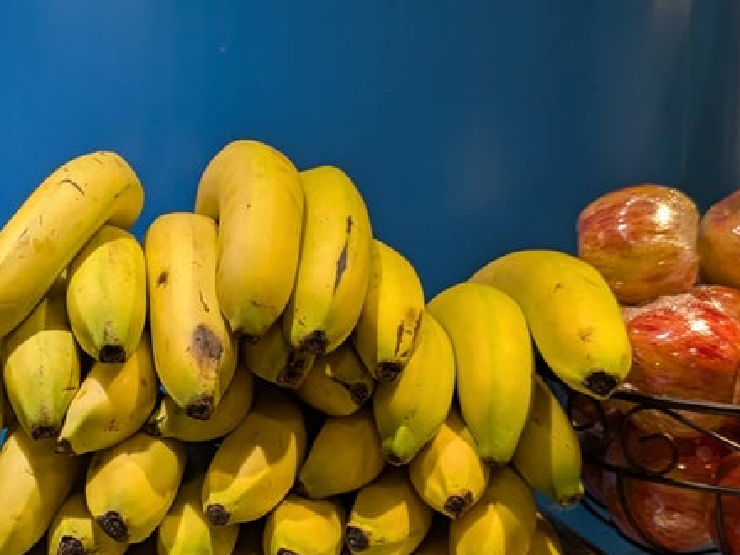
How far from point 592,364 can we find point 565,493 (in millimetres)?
71

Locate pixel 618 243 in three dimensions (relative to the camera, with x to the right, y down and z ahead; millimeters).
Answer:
(144, -19, 833)

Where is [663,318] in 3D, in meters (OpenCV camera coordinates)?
(0.16, 0.02, 0.78)

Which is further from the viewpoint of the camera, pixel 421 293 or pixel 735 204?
pixel 735 204

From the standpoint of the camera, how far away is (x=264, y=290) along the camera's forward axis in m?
0.62

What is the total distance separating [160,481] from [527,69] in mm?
436

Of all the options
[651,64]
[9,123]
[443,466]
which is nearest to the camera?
[443,466]

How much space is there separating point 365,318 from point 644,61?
1.37 feet

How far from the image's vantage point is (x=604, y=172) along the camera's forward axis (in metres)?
0.99

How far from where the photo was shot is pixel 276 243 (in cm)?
64

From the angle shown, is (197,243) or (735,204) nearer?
(197,243)

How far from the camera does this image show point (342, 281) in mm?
644

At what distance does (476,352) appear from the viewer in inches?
27.9

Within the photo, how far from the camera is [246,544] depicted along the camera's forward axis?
2.27 ft

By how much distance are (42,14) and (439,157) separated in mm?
276

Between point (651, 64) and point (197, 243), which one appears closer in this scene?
point (197, 243)

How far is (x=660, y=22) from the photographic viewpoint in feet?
3.30

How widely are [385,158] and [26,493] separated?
37cm

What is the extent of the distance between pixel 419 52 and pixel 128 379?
36 centimetres

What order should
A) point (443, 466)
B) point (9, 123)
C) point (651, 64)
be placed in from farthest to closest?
point (651, 64), point (9, 123), point (443, 466)

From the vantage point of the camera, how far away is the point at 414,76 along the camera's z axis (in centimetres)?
92

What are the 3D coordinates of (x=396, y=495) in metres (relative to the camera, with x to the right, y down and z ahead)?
(0.01, 0.11, 0.69)

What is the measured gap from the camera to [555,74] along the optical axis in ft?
3.15
